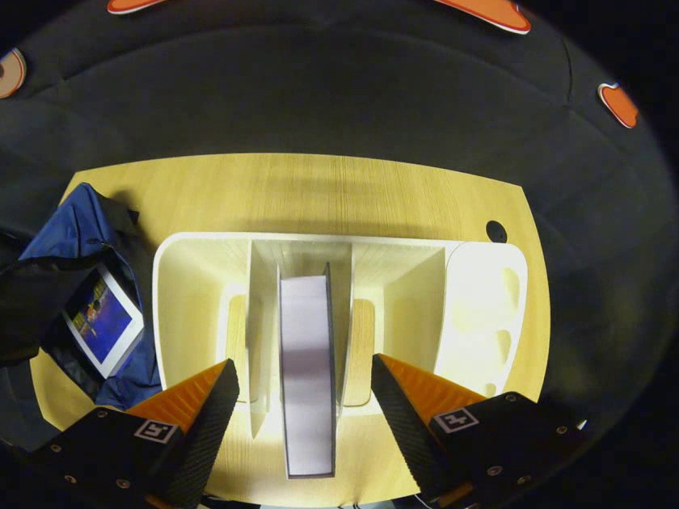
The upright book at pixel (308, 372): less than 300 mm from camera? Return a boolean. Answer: True
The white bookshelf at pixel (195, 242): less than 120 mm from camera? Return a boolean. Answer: False
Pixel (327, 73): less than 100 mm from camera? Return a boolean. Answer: False
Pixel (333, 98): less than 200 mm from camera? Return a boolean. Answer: False
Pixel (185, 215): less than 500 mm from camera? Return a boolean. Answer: True
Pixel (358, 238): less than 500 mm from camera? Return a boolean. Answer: True
